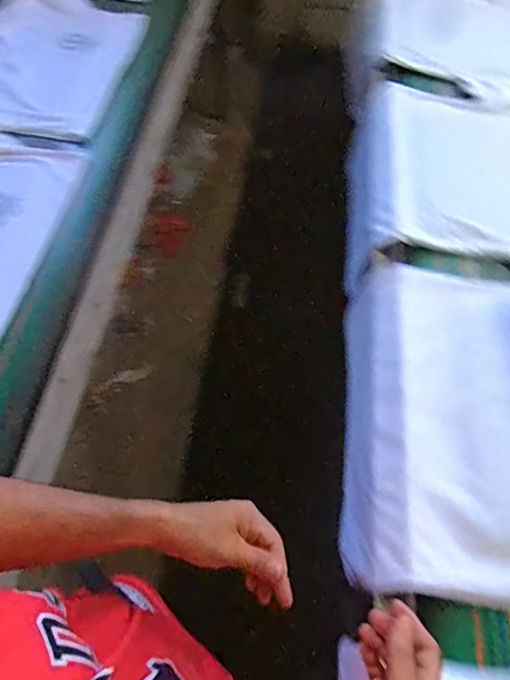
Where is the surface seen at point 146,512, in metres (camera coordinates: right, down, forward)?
(-0.108, 0.173, 0.522)

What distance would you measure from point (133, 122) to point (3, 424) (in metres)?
0.70

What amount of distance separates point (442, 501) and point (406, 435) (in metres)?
0.10

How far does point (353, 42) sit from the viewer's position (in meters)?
1.31

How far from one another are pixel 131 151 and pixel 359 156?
534 millimetres

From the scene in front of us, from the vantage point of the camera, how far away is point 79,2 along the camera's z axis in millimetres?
1179

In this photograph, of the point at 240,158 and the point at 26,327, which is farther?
the point at 240,158

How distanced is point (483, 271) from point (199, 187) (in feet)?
1.91

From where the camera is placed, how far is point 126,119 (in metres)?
1.06

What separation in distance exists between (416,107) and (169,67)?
596 millimetres

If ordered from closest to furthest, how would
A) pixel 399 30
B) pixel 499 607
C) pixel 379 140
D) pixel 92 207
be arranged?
pixel 499 607, pixel 92 207, pixel 379 140, pixel 399 30

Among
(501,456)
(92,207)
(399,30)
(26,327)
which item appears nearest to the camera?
(501,456)

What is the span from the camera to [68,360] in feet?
2.54

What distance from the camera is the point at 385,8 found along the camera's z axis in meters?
1.25

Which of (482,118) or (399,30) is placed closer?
(482,118)

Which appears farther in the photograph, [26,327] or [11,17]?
[11,17]

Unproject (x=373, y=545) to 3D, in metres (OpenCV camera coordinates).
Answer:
(0.159, 0.271, 0.668)

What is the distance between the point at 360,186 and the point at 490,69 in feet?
1.60

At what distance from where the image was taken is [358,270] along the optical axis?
946 mm

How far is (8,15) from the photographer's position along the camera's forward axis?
3.691ft

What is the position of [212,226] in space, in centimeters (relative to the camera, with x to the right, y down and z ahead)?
(-8.8, -24.3, 102.1)

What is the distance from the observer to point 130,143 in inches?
40.31

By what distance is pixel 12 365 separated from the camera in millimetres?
769
